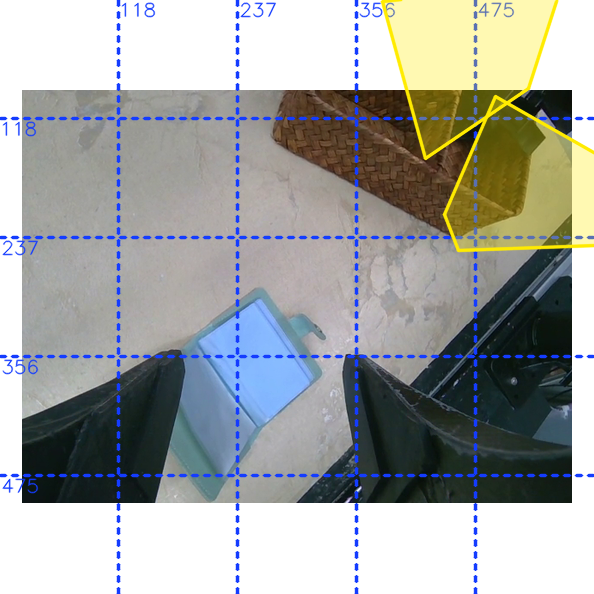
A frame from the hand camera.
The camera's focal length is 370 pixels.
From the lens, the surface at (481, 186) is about 18 inches away.
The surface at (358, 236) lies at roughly 16 inches from the camera.
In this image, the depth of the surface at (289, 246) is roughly 14 inches.
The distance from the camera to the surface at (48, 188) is 11 inches.
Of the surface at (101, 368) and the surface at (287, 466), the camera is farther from the surface at (287, 466).
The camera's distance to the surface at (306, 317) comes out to 14 inches.
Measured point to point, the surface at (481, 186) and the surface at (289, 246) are 10 inches apart.
